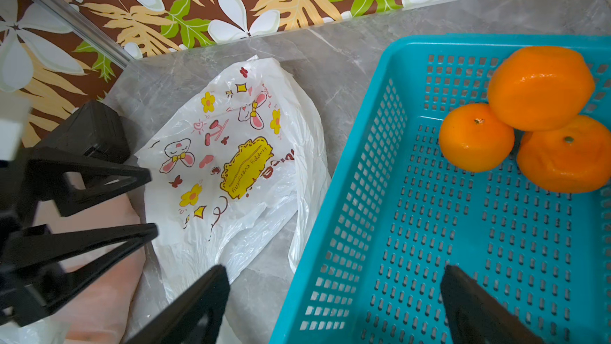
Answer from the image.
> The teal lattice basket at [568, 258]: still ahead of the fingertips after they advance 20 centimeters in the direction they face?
No.
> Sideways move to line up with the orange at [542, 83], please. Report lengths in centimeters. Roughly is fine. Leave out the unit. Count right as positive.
18
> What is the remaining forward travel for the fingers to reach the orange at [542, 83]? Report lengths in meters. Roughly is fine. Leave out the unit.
0.14
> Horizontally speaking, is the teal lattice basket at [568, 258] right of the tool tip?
Yes.
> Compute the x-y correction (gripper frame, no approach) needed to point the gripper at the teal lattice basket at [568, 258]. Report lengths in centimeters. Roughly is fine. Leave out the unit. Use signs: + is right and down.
23, 11
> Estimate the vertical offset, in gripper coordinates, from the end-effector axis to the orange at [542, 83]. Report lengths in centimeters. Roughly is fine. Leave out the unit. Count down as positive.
-4
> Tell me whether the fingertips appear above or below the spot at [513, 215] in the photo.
Below.
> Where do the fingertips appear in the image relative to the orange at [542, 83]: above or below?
Below.
